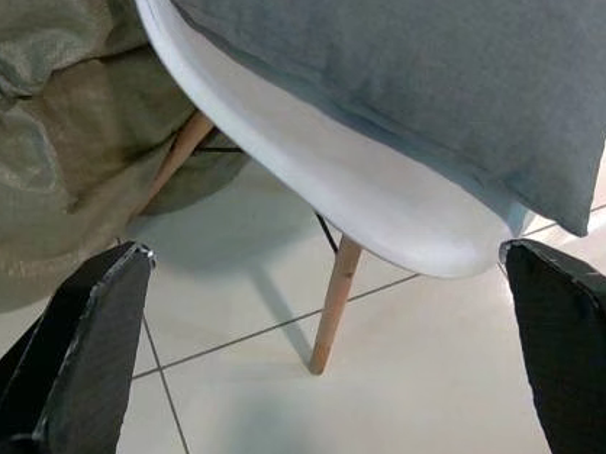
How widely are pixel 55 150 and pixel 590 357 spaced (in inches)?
23.96

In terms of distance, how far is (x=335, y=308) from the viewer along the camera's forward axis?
77.2 centimetres

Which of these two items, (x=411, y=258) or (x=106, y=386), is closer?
(x=106, y=386)

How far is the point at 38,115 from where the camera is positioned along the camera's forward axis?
0.578 metres

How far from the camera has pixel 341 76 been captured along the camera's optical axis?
1.687 ft

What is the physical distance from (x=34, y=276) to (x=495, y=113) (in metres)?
0.524

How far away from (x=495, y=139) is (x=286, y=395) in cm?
52.0

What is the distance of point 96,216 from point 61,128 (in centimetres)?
11.0

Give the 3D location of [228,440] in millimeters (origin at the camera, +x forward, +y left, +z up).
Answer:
(821, 103, -292)

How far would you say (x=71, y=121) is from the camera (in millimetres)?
612

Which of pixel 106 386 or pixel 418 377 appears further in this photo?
pixel 418 377

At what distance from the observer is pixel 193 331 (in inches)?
34.37

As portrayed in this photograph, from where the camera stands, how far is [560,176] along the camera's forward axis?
0.490 metres

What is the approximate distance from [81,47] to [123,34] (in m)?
0.049

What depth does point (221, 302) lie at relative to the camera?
90.3 cm

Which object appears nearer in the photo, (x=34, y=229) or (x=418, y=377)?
(x=34, y=229)

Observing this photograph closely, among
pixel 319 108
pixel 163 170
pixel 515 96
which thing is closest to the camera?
pixel 515 96

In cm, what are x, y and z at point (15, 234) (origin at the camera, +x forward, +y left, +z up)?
(61.1, 30.1, -0.8)

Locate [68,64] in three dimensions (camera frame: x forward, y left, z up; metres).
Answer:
(0.531, 0.214, 0.149)

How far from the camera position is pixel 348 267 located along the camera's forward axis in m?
0.720

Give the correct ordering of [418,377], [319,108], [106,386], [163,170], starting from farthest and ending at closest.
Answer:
[418,377]
[163,170]
[319,108]
[106,386]

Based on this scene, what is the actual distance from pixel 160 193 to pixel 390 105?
0.469 m

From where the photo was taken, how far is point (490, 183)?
1.772 feet
